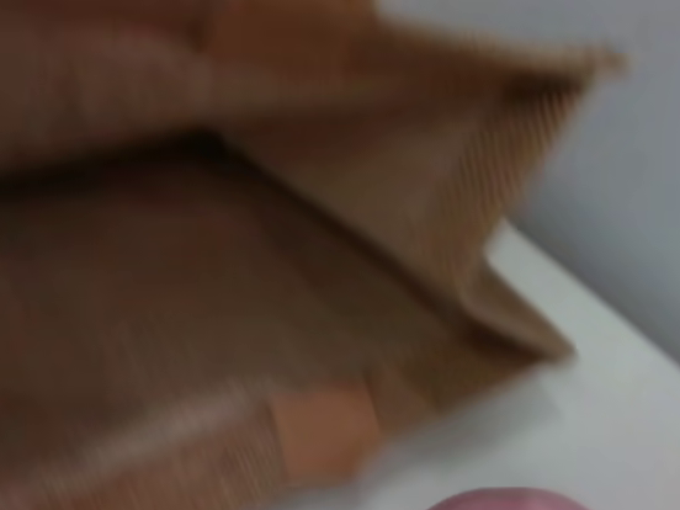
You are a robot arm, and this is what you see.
Question: Give me the range from the camera to the point at (x=642, y=11). (Unit: mm) Answer in a sentence.
Answer: The camera is 324mm from the point at (x=642, y=11).

Question: Compute the depth of the point at (x=540, y=17) in camera coordinates. (Unit: mm) Tell me briefly.
Answer: Depth: 367mm.

Question: What's the spatial distance between the point at (x=81, y=442) and the point at (x=642, y=11)? (Unit: mm) Tell me briefly.
Answer: Around 292mm, point to point.

Question: Determine whether the point at (x=12, y=431) is positioned farther from the camera than the point at (x=642, y=229). Yes or no?
Answer: no

Question: Tell me the distance from the viewpoint to the point at (x=648, y=112). (Unit: mm) Tell me briefly.
Answer: Depth: 340mm.

